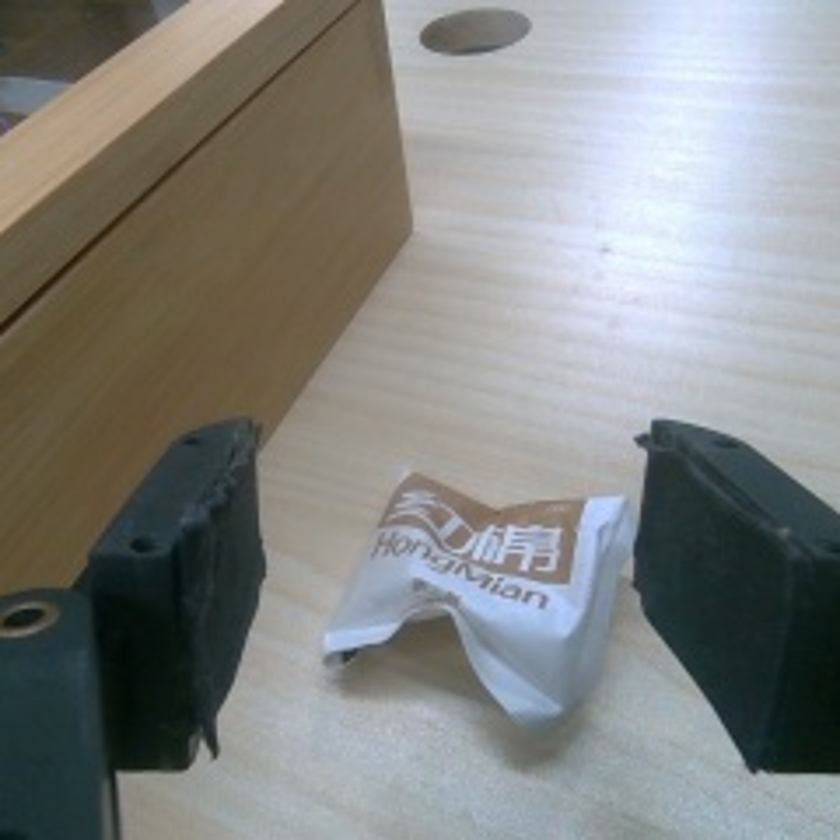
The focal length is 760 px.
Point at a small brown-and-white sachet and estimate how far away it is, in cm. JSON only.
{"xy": [488, 586], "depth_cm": 13.8}
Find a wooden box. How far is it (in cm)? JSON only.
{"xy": [43, 330], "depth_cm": 12.3}
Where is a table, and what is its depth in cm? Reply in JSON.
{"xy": [827, 264], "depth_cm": 20.9}
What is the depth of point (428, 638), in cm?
15.4
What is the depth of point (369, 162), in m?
0.21
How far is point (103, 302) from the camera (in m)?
0.13
